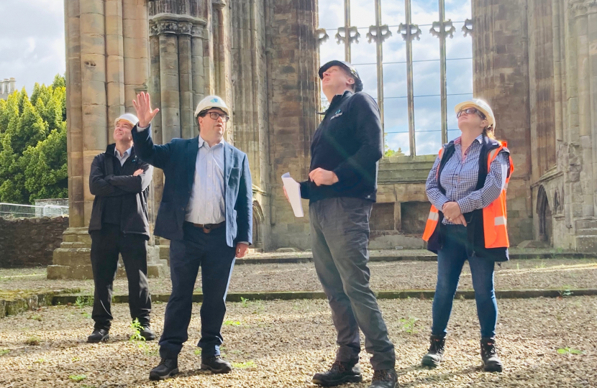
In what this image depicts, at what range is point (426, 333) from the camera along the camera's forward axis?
186 inches

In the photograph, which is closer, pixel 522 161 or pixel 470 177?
pixel 470 177

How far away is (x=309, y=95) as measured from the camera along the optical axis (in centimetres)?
2214

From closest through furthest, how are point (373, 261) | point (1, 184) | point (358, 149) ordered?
1. point (358, 149)
2. point (373, 261)
3. point (1, 184)

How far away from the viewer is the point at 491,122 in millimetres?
3809

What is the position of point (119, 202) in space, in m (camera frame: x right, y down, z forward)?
(-1.16, 0.05, 4.64)

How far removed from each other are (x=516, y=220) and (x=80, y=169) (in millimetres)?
13678

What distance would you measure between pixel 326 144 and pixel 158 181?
33.1 ft

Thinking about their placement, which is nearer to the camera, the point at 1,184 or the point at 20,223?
the point at 20,223

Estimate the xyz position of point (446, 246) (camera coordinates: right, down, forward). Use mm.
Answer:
(768, 271, 3719)

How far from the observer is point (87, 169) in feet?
32.2

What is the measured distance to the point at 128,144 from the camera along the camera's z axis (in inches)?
191

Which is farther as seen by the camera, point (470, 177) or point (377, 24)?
point (377, 24)

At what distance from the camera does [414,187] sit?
854 inches

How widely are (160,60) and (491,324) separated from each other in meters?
11.0

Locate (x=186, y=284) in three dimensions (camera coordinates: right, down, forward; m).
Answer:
(-0.56, 0.46, 3.58)

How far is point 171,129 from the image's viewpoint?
13.3 meters

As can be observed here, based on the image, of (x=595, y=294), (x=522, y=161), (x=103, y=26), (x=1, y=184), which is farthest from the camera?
(x=1, y=184)

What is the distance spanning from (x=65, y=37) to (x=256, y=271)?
15.0 ft

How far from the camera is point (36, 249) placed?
573 inches

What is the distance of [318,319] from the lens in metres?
5.53

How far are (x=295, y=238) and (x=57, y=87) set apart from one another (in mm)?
20027

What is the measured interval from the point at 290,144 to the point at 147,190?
17092mm
